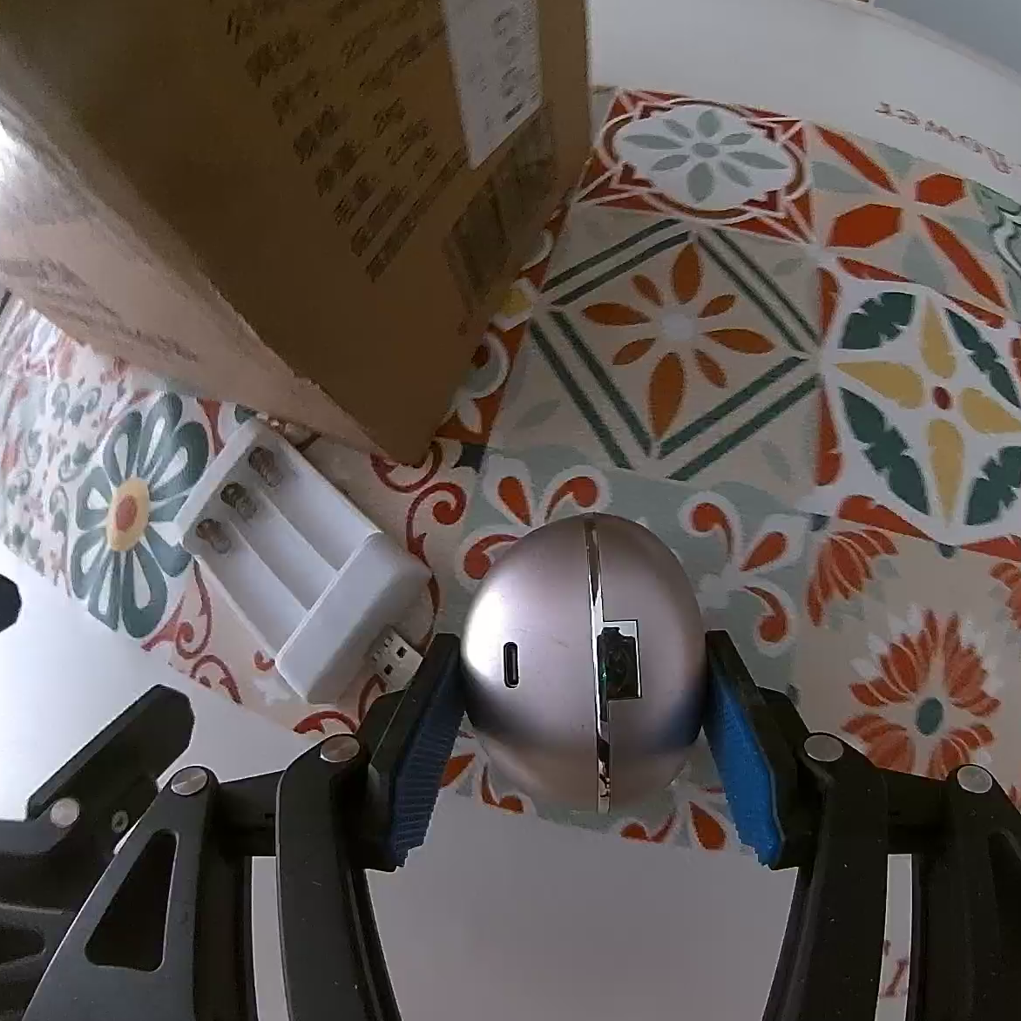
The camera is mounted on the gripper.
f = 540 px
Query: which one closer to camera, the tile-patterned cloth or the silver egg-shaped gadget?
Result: silver egg-shaped gadget
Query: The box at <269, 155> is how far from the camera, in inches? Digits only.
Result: 2.1
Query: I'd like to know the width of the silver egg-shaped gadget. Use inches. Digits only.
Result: 1.9
